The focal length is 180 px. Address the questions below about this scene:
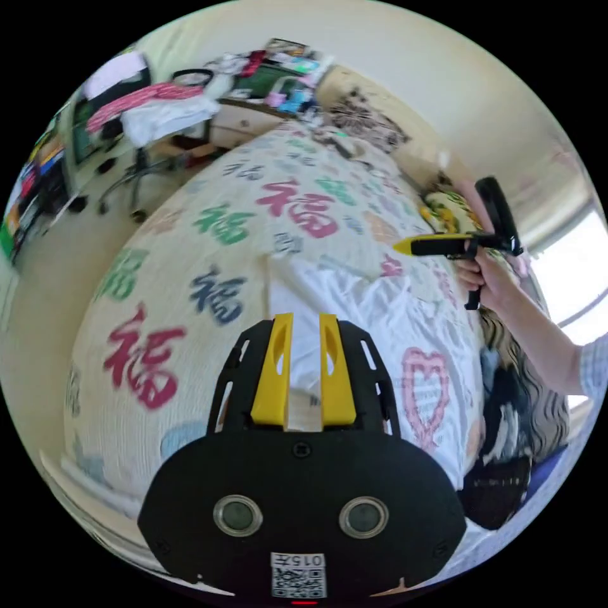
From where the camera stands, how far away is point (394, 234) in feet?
1.909

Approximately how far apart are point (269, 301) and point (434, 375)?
1.538 feet

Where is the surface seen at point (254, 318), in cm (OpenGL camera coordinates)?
(-7.7, -1.3, -26.0)

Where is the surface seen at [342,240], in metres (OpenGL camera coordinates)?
(0.092, 0.174, -0.423)

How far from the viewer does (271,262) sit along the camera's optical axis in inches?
12.18

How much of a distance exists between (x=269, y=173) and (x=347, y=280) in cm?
39.1

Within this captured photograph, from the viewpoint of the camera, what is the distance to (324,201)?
0.470m

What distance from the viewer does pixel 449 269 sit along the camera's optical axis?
782 mm

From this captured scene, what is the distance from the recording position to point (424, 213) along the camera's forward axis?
920 millimetres

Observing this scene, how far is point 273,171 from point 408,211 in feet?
2.525

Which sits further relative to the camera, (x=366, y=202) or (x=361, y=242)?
(x=366, y=202)

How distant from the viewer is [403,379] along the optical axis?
0.342m

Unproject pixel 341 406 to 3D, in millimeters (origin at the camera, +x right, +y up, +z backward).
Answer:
(14, -38, -64)

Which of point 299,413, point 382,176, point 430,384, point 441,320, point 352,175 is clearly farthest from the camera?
point 382,176

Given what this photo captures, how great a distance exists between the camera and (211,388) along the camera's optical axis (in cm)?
20.2

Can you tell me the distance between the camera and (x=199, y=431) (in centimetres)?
17.4

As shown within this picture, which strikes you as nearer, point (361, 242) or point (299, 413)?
point (299, 413)

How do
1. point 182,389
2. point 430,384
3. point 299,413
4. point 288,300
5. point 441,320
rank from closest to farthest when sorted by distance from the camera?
point 182,389
point 299,413
point 288,300
point 430,384
point 441,320

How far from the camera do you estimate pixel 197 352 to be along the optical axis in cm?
21.0

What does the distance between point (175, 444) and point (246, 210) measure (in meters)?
0.430

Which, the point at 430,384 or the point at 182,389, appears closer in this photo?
the point at 182,389

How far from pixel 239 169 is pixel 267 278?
0.378 meters

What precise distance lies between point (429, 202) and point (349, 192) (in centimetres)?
98.3
